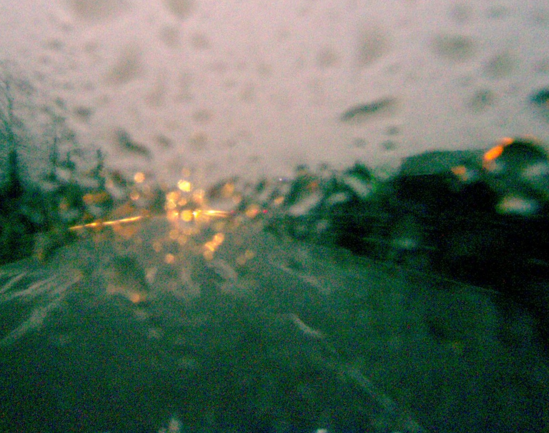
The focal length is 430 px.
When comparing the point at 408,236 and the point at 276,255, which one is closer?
the point at 408,236

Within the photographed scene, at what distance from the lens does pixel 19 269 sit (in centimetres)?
1218

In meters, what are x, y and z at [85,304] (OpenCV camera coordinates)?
(-3.49, 1.62, 7.36)

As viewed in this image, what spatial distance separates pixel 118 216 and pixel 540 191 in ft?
200

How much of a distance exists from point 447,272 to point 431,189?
3082 centimetres

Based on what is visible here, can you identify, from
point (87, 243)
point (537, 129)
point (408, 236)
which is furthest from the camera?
point (87, 243)

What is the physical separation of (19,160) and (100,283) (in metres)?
44.0

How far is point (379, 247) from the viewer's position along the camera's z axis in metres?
15.4

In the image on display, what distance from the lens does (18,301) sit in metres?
7.64

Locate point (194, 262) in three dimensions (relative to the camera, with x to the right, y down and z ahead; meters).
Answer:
(-2.54, 1.43, 13.08)

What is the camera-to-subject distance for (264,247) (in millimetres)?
17588

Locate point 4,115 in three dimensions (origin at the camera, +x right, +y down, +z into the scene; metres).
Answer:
(-30.80, -11.55, 43.65)

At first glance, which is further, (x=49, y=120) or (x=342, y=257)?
(x=49, y=120)

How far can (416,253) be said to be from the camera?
43.8ft

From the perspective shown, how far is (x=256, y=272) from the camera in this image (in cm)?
1105

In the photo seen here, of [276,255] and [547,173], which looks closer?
[276,255]

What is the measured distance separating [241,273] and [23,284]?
538 centimetres

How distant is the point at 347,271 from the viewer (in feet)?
37.1

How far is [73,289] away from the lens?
880 centimetres

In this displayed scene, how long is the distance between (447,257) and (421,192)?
28.9 metres

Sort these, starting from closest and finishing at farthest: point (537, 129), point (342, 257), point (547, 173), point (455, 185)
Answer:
point (537, 129), point (342, 257), point (547, 173), point (455, 185)

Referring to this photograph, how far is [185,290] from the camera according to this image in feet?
28.8

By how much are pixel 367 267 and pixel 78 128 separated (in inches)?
2286
